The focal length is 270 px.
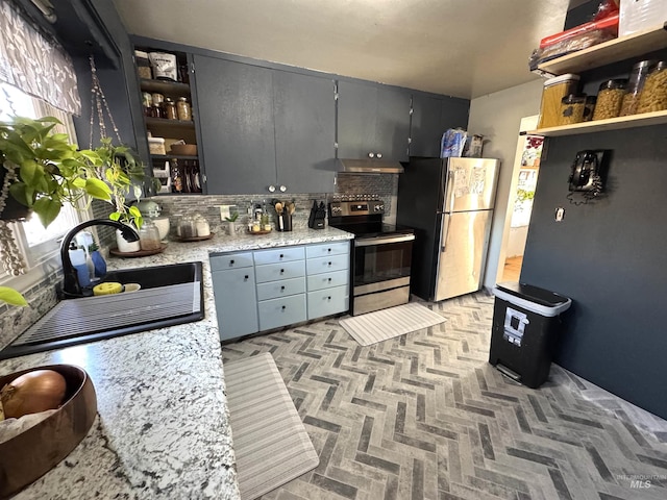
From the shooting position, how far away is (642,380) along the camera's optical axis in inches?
64.5

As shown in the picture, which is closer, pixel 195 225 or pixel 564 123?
pixel 564 123

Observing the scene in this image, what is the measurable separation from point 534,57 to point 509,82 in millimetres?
1371

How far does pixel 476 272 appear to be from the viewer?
3.31 m

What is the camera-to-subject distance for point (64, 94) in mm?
1350

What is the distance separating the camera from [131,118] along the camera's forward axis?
1.69 meters

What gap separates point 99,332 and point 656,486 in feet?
8.18

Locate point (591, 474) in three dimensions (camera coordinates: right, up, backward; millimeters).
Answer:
(1281, -1115, -1342)

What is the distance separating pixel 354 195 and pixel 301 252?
1.12m

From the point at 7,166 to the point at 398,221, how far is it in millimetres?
3355

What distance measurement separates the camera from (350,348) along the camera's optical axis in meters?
2.36

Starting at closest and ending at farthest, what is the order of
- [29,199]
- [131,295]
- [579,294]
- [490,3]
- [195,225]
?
[29,199], [131,295], [490,3], [579,294], [195,225]

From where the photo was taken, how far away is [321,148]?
2582 mm

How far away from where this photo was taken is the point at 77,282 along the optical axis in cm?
119

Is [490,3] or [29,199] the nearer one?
[29,199]

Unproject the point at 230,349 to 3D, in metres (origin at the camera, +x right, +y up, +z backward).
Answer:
(-0.89, -0.87, -2.35)

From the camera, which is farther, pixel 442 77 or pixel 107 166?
pixel 442 77

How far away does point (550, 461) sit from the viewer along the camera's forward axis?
1.40m

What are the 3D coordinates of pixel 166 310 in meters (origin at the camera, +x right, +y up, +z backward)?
(-0.65, -0.24, -1.05)

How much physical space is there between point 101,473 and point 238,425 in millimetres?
1343

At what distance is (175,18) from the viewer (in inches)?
64.8

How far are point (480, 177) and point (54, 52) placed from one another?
335 cm

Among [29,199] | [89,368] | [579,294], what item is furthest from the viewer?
[579,294]
